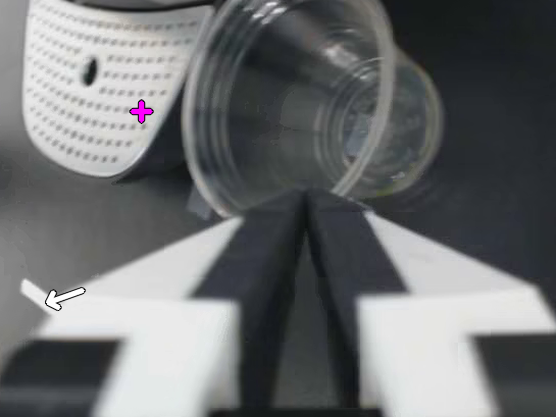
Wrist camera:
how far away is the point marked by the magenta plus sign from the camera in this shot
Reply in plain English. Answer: It's about 0.340 m away.
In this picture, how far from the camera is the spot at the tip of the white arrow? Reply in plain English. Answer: Approximately 0.434 m.
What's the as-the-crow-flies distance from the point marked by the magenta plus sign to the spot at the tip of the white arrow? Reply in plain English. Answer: Just about 0.167 m.
